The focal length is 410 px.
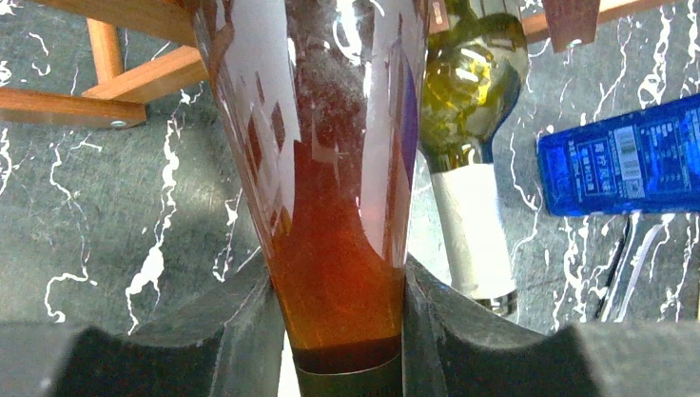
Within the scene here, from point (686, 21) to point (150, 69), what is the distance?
433mm

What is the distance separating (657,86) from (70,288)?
0.45 m

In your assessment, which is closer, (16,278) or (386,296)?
(386,296)

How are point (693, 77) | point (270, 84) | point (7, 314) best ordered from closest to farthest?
point (270, 84)
point (7, 314)
point (693, 77)

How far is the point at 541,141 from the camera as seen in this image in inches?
11.78

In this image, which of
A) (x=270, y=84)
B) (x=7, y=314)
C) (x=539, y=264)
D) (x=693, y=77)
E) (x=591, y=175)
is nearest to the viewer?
(x=270, y=84)

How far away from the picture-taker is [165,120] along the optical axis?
230 millimetres

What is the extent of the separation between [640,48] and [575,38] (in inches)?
7.67

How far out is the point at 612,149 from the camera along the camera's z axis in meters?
0.24

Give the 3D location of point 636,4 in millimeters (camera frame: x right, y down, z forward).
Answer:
(140, -95, 201)

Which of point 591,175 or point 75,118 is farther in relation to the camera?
point 591,175

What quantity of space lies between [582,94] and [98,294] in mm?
358

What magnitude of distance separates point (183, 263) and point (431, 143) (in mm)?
150

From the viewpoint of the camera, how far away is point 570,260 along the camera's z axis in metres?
0.31

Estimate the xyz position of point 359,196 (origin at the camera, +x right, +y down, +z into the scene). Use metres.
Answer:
(0.002, 0.000, 0.097)

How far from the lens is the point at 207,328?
7.4 cm

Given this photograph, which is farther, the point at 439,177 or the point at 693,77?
the point at 693,77

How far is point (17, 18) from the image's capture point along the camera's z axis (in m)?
0.21

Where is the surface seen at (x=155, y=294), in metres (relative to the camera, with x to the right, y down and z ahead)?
(-0.107, 0.053, 0.223)

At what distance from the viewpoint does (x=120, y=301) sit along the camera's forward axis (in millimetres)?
217

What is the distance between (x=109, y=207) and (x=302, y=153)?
0.17 meters

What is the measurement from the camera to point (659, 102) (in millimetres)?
345

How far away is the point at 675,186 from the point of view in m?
0.21
